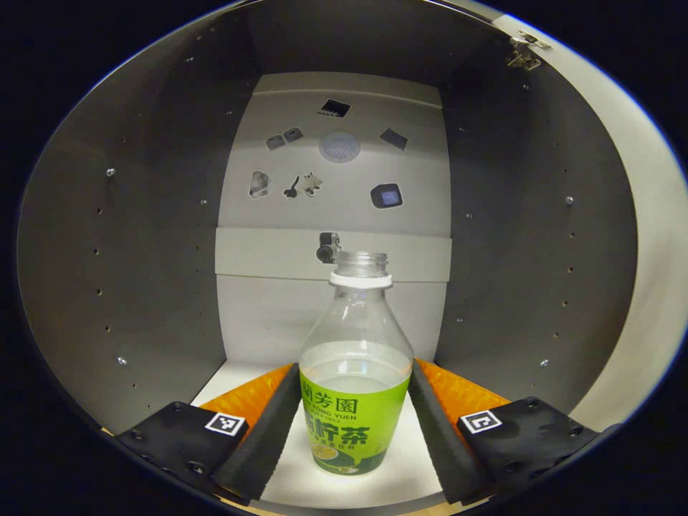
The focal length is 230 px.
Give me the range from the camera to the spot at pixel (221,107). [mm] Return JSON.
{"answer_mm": 230}
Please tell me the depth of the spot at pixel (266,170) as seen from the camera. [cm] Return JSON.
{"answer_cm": 31.1}
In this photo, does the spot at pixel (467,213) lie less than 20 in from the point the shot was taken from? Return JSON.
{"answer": true}
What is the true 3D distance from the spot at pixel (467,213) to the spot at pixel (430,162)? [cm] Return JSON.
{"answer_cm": 12.1}
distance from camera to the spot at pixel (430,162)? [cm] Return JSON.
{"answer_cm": 31.4}
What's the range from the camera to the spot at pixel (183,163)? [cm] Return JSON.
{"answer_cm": 19.8}
